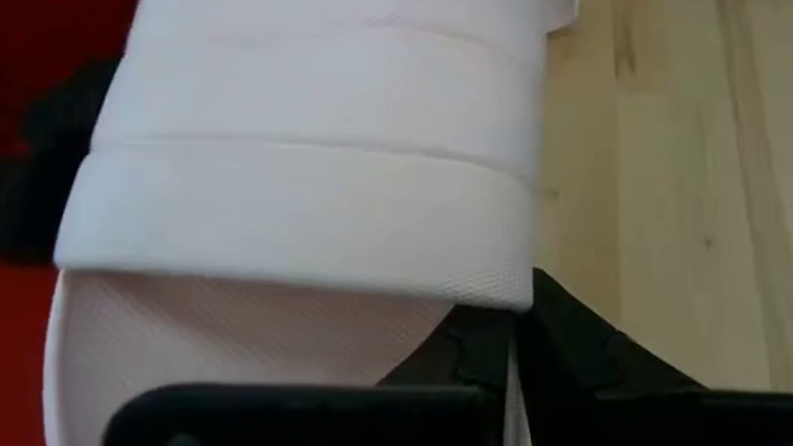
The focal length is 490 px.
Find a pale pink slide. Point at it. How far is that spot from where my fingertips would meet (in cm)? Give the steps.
Where the fingertips would meet: at (507, 293), depth ≈ 11.0 cm
Pale pink slide: at (299, 208), depth ≈ 8.7 cm
Forward = object depth - fingertip depth = 8.7 - 11.0 = -2.3 cm
Right of the fingertips ≈ -3.9 cm
Down from the fingertips ≈ -1.9 cm
Straight-line distance = √(forward² + right² + down²) = √((-2.3)² + (-3.9)² + (-1.9)²) = 4.9 cm
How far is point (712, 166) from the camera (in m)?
0.383
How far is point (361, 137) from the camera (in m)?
0.091
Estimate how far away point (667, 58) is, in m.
0.435
